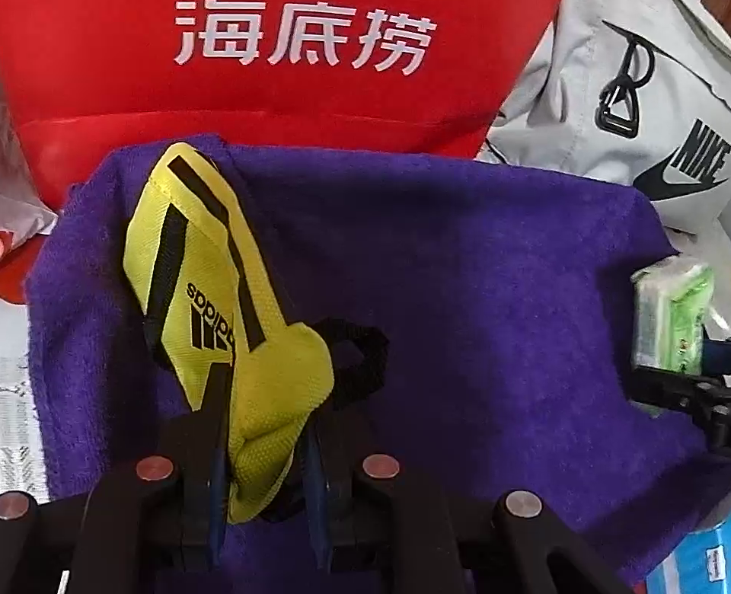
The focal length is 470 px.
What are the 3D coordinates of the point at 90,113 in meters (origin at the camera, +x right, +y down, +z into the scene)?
(-0.101, -0.069, 0.143)

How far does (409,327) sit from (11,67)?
18.9cm

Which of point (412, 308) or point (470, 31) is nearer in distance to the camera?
point (470, 31)

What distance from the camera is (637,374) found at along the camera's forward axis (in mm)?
220

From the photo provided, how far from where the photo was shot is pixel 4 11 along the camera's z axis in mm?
92

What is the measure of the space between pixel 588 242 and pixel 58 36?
0.294 m

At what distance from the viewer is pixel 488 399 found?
20.1 centimetres

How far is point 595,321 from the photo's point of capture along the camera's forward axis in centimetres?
24.9

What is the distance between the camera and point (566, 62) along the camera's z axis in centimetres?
24.0

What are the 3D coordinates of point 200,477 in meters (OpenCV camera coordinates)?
(-0.027, 0.031, 0.073)

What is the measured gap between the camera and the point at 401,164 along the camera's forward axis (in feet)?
0.684

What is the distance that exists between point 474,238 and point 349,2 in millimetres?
139

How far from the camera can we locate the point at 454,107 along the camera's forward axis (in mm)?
200

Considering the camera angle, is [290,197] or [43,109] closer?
[43,109]

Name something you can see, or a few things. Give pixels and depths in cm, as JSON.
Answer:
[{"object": "purple towel", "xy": [461, 279], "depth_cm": 22.8}]

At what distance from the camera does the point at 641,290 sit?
0.210 m

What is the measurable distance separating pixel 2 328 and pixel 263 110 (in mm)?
137

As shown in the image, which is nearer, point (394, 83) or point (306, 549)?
point (306, 549)
